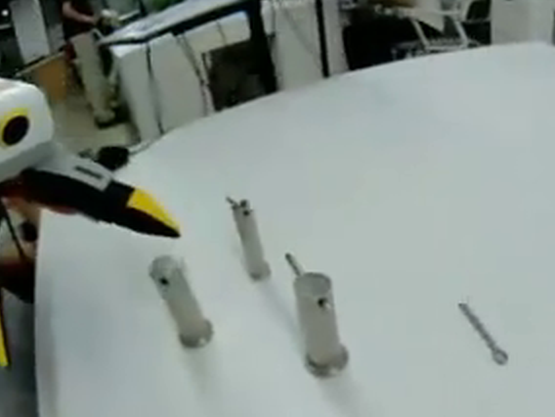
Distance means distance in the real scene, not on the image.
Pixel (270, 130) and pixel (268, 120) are 1.5 inches apart.
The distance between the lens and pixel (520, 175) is 14.5 inches.
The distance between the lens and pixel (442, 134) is 18.4 inches.
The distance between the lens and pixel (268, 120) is 23.0 inches.
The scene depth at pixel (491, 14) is 115.5 inches.
